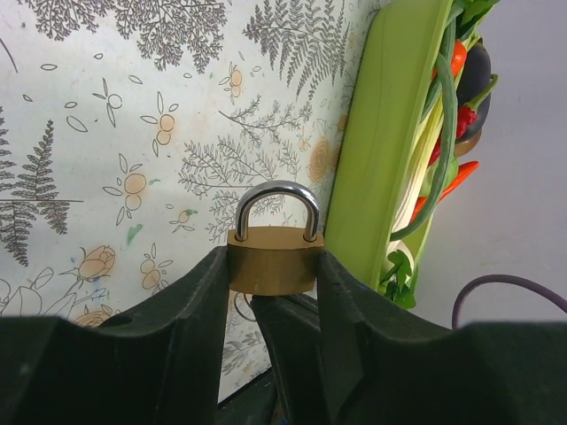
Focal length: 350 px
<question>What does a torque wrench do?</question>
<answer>It tightens a fastener to a set torque.</answer>
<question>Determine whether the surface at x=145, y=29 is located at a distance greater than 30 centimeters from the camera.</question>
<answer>No.</answer>
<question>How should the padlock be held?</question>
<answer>Grip its body firmly by the flat sides, keeping the shackle clear of the fingers.</answer>
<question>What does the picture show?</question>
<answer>A black gripper holds a padlock above a surface with a plant pattern, beside a container of vegetables.</answer>
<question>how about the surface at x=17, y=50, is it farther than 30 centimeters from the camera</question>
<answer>No.</answer>
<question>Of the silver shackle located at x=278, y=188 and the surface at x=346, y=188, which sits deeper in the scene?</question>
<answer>Between the silver shackle located at x=278, y=188 and the surface at x=346, y=188, the greater distance from the camera belongs to the surface at x=346, y=188.</answer>
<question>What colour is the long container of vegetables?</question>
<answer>Light green</answer>
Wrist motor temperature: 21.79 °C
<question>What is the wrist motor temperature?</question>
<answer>21.79 °C</answer>
